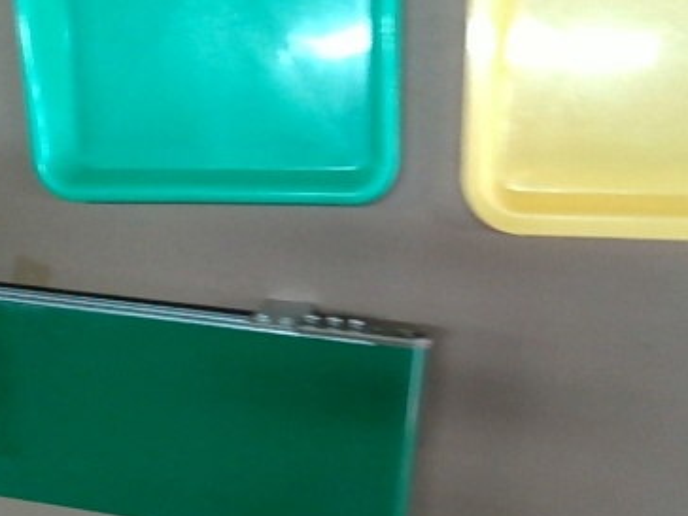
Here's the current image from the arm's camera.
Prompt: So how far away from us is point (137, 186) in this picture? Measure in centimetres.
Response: approx. 50.9 cm

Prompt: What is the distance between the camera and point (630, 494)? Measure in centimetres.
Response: approx. 50.6 cm

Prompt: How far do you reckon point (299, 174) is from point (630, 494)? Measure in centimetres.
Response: approx. 32.4 cm

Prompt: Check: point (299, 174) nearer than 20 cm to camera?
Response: no

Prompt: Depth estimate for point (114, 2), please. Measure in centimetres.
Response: approx. 50.7 cm

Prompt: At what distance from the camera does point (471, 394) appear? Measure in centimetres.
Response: approx. 51.3 cm

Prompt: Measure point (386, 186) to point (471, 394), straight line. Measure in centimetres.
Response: approx. 15.9 cm

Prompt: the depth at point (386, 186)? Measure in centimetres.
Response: approx. 47.8 cm

